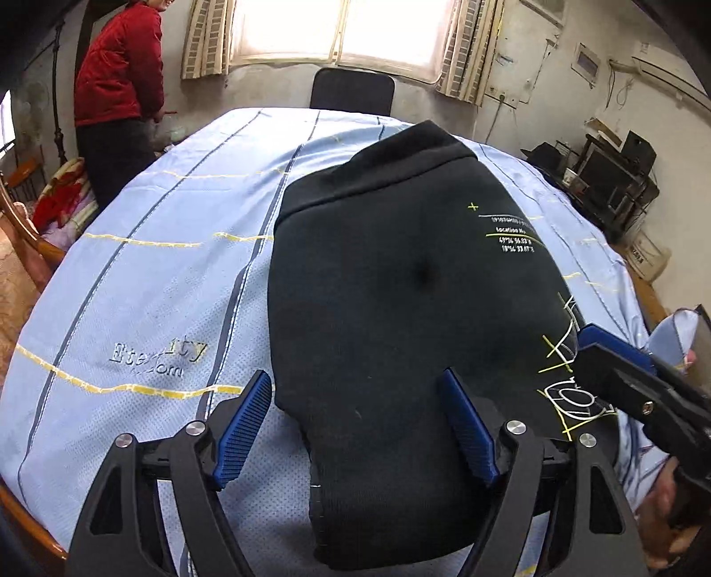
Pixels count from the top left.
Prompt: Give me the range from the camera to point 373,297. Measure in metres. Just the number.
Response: 0.129

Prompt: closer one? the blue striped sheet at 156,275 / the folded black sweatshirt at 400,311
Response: folded black sweatshirt

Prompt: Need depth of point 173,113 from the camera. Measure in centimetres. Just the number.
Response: 100.8

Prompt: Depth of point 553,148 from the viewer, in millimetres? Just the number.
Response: 1097

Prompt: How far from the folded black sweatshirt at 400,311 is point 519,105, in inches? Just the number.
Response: 72.0

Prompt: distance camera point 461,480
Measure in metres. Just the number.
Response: 0.078

